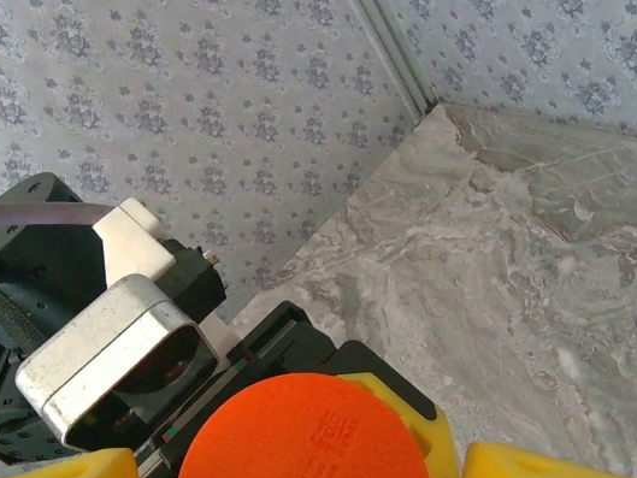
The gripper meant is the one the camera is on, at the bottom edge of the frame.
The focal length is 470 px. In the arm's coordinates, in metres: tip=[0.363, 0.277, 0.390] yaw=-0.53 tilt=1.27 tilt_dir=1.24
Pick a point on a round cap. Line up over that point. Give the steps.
Round cap: at (302, 476)
Spot straight below the gripper: (300, 467)
Error right in the picture ≈ 0.002 m
Error up in the picture ≈ -0.003 m
Picture right, in the arm's axes = (cos(yaw), sin(yaw)) = (cos(-0.53), sin(-0.53)) = (0.863, -0.506)
Picture up, in the arm's axes = (-sin(yaw), cos(yaw)) = (0.506, 0.863)
Move = error right · picture right + error up · picture up = 0.002 · (0.863, -0.506) + (-0.003) · (0.506, 0.863) = (0.000, -0.004) m
Goal = tip + move = (0.363, 0.277) + (0.000, -0.004) = (0.363, 0.273) m
Distance to move = √(0.000² + (-0.004)²) = 0.004 m
Lined up to begin with (within 0.02 m)? 0.004 < 0.02, so yes
